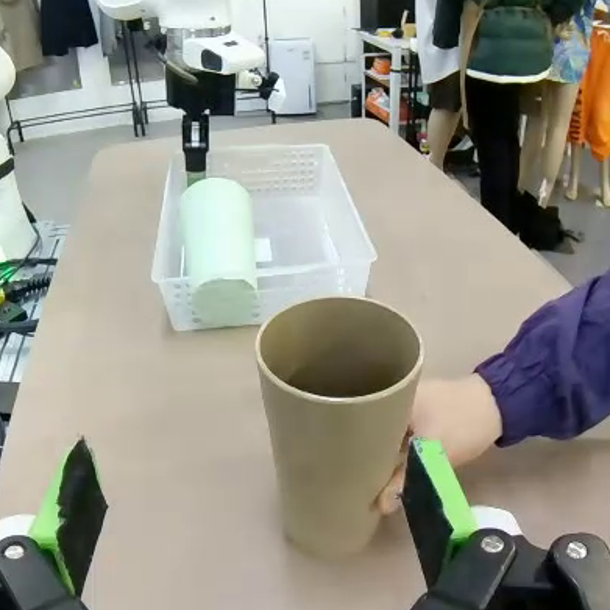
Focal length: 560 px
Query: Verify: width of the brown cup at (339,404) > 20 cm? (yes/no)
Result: No
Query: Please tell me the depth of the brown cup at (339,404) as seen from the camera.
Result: 25.0 cm
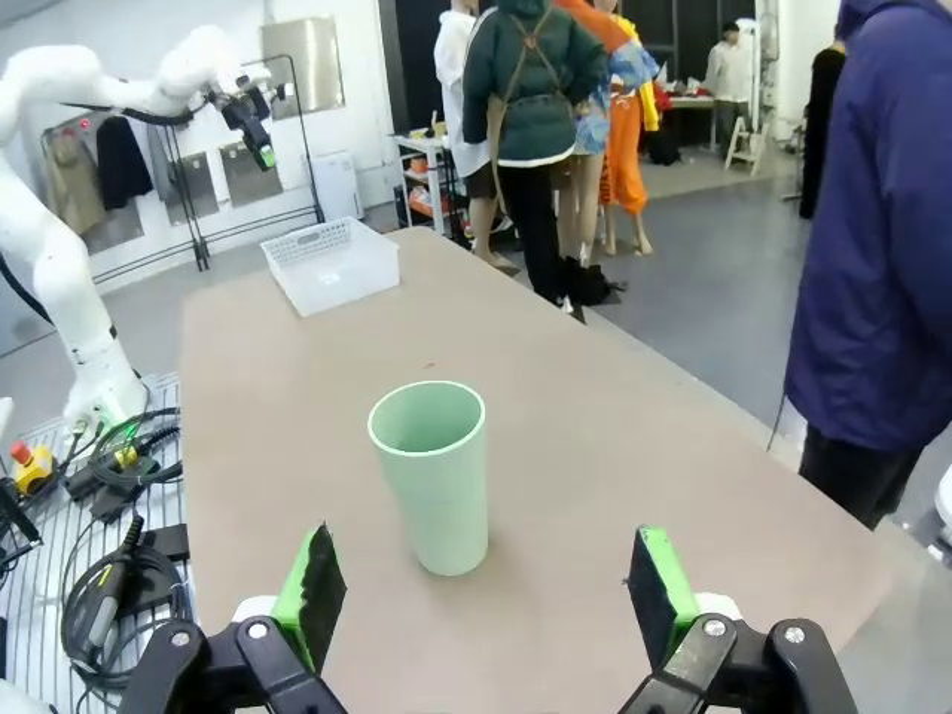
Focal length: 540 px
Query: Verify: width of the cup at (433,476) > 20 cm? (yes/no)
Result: No
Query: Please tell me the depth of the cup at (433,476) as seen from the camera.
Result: 36.9 cm
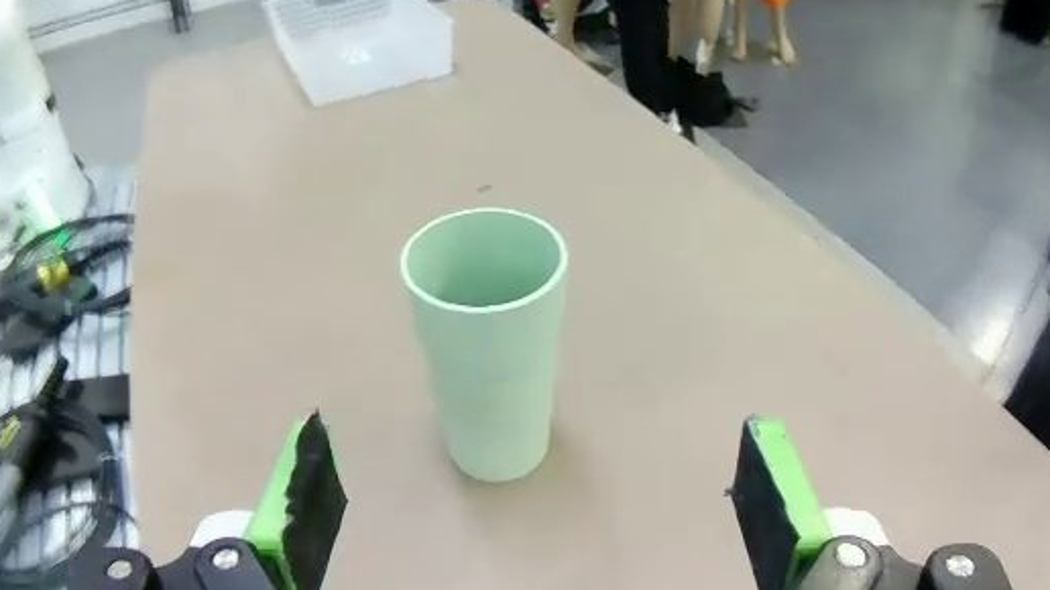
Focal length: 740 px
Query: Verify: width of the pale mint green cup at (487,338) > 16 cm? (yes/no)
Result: No
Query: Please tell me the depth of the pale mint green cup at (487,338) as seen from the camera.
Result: 36.1 cm
